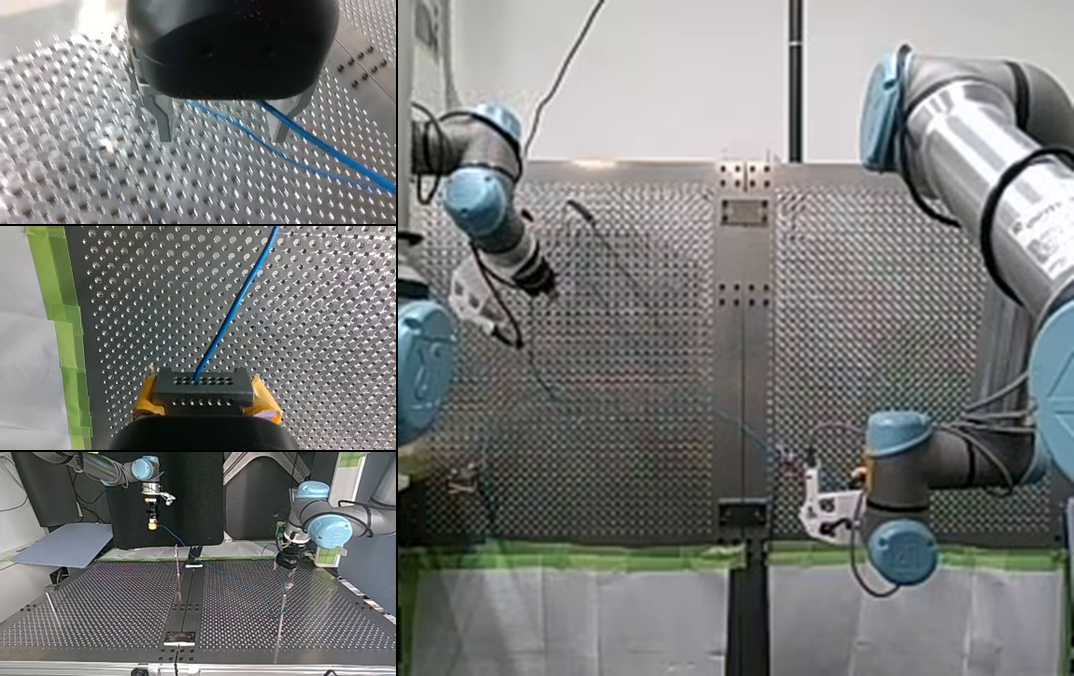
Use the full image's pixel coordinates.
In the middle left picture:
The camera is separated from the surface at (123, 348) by 44 centimetres.
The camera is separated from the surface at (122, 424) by 51 centimetres.
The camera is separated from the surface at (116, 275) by 38 centimetres.
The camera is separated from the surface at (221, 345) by 43 centimetres.
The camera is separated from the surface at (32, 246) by 37 centimetres.
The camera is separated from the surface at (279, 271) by 37 centimetres.
